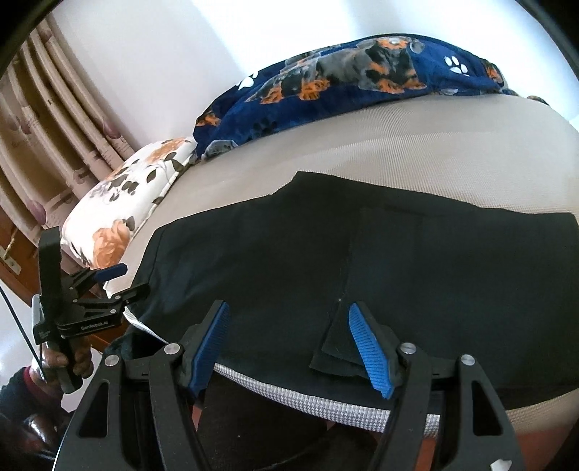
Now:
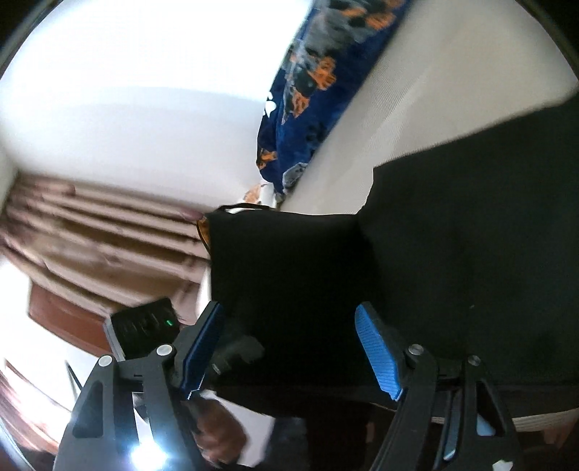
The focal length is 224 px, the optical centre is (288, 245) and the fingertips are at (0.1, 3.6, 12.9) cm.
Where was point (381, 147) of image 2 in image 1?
[316, 165]
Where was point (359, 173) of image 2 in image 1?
[282, 172]
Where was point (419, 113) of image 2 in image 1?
[363, 158]
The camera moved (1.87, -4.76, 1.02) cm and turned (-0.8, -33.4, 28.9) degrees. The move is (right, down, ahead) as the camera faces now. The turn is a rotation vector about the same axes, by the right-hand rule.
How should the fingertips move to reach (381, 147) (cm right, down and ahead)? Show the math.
Same point in image 1: (316, 165)
Lens distortion: too large to triangulate
Depth ≈ 26.1 cm
Right of the camera ≈ 12.6 cm
Down from the camera ≈ -13.2 cm
Offset = (right, down, depth) - fingertips = (12.6, -13.2, 26.1) - (0.1, 3.6, 12.9) = (12.5, -16.8, 13.2) cm
If I closed now, would that point be between the fingertips? no
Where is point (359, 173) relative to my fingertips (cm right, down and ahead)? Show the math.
Same point in image 1: (282, 172)
Lens distortion: too large to triangulate
Depth ≈ 30.7 cm
Right of the camera ≈ 10.6 cm
Down from the camera ≈ -10.8 cm
Offset = (right, down, depth) - fingertips = (10.6, -10.8, 30.7) - (0.1, 3.6, 12.9) = (10.5, -14.4, 17.8) cm
If I closed now, would that point be between the fingertips? no
